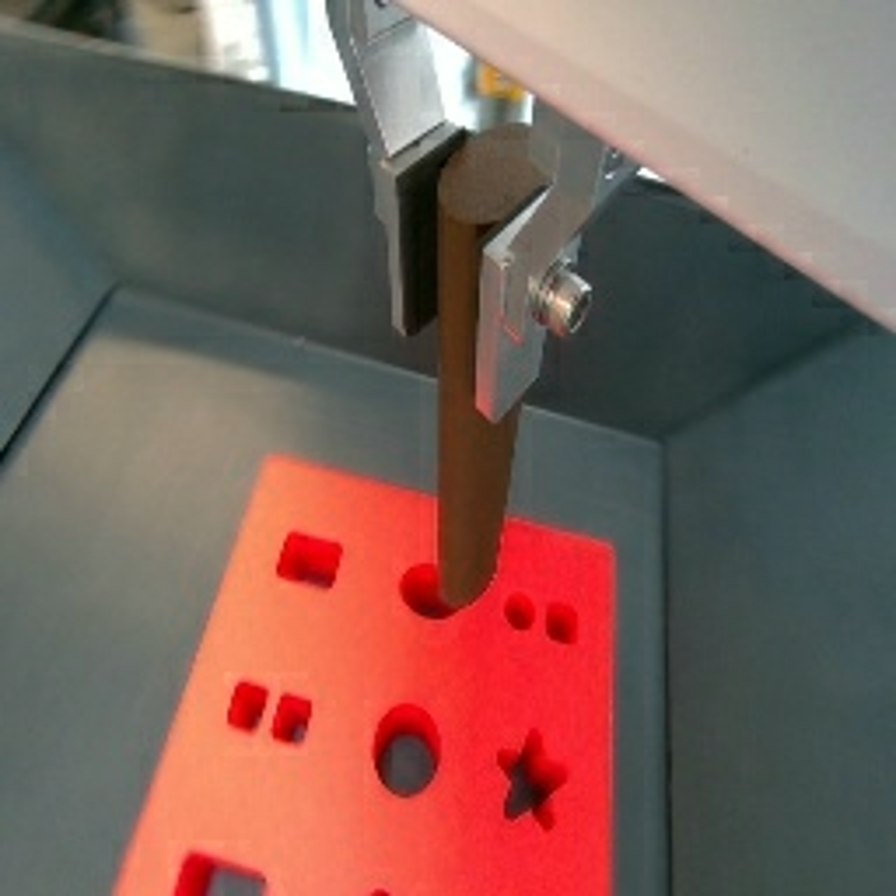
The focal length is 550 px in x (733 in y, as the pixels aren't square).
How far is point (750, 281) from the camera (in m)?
0.37
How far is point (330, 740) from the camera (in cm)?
28.8
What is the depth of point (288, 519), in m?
0.34
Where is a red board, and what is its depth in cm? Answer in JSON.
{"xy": [323, 649], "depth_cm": 30.9}
